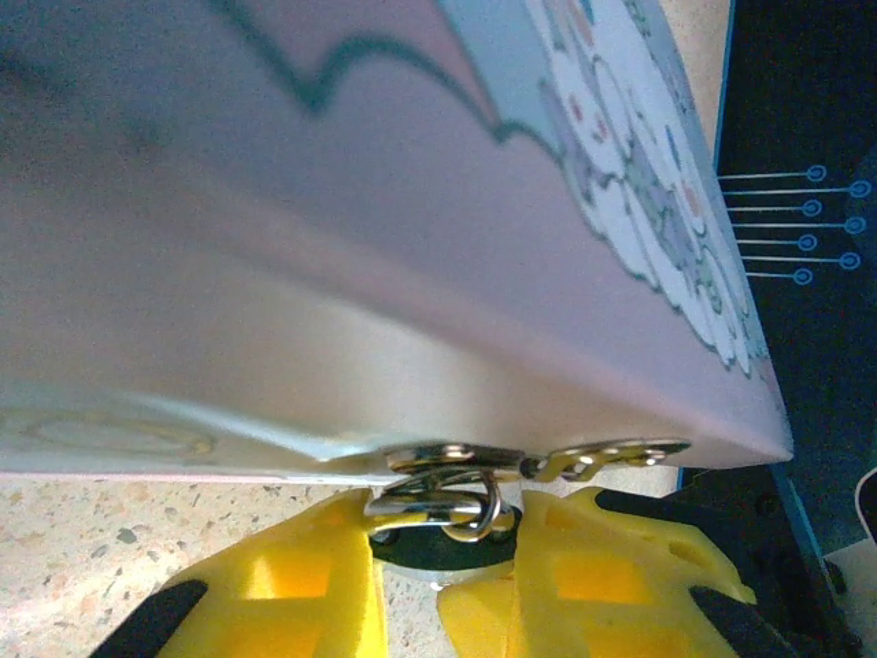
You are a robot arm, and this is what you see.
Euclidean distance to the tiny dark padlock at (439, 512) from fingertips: 11 mm
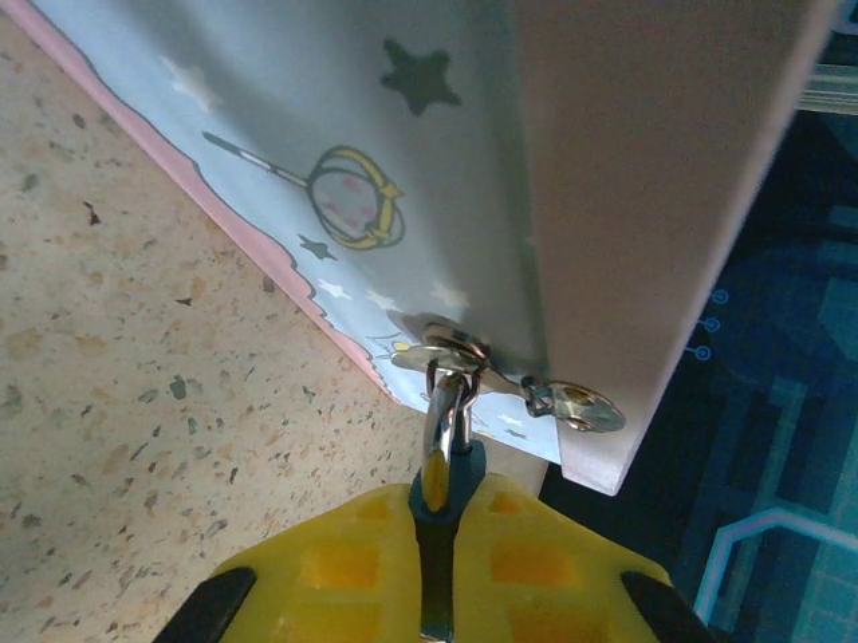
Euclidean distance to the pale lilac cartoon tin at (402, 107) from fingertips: 70 mm
